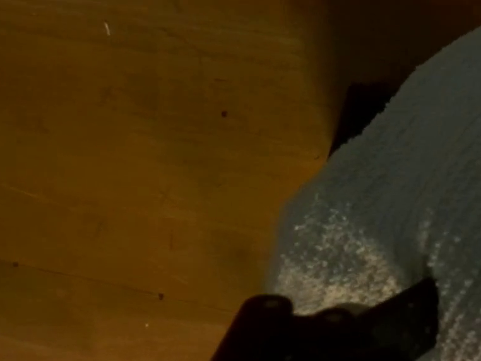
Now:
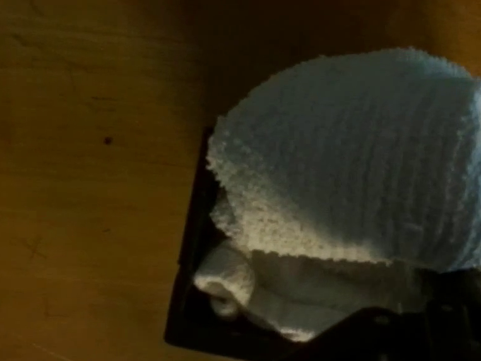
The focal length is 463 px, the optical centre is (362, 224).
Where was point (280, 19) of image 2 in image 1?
[367, 19]
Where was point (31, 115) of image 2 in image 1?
[169, 91]
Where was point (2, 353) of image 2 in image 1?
[138, 271]
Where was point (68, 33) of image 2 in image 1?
[200, 27]
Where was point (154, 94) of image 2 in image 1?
[261, 79]
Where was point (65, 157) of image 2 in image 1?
[192, 125]
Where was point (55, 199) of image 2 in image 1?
[183, 157]
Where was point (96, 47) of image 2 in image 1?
[220, 39]
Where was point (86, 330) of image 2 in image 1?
[198, 260]
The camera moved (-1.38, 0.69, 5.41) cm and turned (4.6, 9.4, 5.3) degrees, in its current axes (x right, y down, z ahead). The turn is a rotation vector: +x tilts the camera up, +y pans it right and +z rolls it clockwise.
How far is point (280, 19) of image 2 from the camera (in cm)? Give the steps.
In image 1: (367, 19)
Lens distortion: small
Corrected for the turn = (367, 19) rotated by (-4.6, -9.4, -5.3) degrees = (275, 63)
Shift in y = 63 - 19 = 44 px
Pixels from centre = 63 - 224 = -161 px
Depth = (focal length × move down - pixels from centre × move ahead) / shift = (463 × 0.69 - (-161) × 5.41) / 44 = (319.47 - (-871.01)) / 44 = 1190.48 / 44 = 27.1 cm
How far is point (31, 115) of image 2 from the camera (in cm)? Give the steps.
In image 1: (169, 91)
Lens distortion: small
Corrected for the turn = (169, 91) rotated by (-4.6, -9.4, -5.3) degrees = (66, 144)
Shift in x = 66 - 31 = 35 px
Pixels from centre = 66 - 362 = -296 px
Depth = (focal length × move right - pixels from centre × move ahead) / shift = (463 × (-1.38) - (-296) × 5.41) / 35 = (-638.94 - (-1601.36)) / 35 = 962.42 / 35 = 27.5 cm
